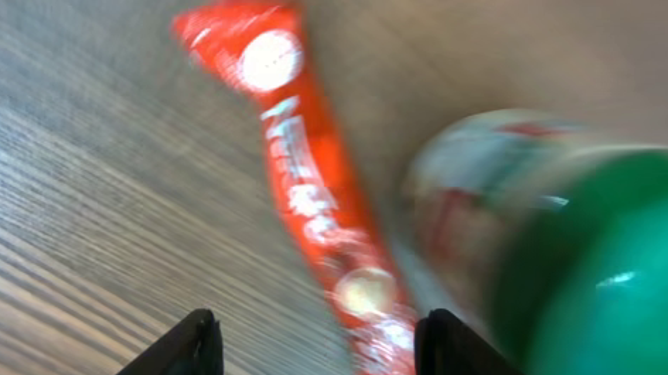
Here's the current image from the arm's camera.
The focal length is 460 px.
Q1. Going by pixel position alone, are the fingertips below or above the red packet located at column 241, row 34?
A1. below

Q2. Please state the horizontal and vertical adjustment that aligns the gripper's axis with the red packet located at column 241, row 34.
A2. 2.4 centimeters left; 4.8 centimeters up

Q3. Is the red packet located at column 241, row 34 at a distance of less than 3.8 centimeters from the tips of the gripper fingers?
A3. nope

